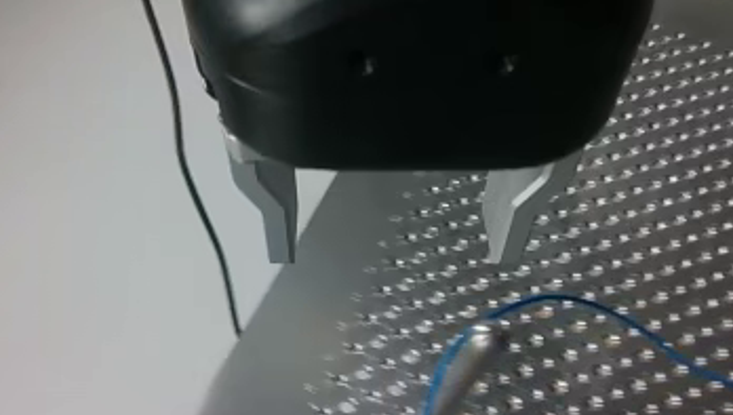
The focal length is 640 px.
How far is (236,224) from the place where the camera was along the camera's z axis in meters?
0.39

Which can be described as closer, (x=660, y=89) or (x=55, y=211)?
(x=55, y=211)

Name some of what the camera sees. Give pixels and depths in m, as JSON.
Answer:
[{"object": "post", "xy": [466, 361], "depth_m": 0.350}]

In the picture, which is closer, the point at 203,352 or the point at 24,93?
the point at 203,352

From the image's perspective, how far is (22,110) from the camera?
428 millimetres

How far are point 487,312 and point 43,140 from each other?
11.95 inches

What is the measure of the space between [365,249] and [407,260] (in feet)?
0.09

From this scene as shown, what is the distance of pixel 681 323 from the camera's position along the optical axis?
37.6cm

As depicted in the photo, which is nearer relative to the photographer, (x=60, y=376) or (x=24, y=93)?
(x=60, y=376)

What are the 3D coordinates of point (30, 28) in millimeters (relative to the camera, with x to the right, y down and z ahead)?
(-249, -133, 472)

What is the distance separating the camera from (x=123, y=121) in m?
0.43

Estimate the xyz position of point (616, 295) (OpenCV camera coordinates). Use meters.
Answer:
(0.147, 0.052, 0.384)

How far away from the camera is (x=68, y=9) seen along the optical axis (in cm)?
48.4

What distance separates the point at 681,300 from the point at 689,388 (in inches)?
2.16

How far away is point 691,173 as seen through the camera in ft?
1.45

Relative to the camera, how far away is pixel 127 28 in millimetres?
477

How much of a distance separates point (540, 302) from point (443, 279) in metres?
0.06

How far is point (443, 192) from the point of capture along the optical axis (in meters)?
0.41
